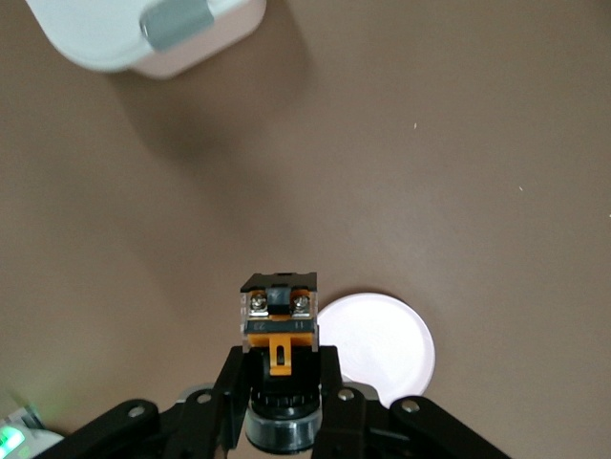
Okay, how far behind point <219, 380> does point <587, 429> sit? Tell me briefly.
About 404 mm further away.
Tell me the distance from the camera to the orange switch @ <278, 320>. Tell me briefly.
138 mm.
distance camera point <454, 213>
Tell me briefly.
Maybe 505 mm.
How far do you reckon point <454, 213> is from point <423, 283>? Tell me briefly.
Best guess: 106 mm.
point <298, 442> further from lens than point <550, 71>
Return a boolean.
False
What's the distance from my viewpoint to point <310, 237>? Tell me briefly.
Estimated at 516 mm.
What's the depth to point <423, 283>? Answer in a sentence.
Its depth is about 519 mm.
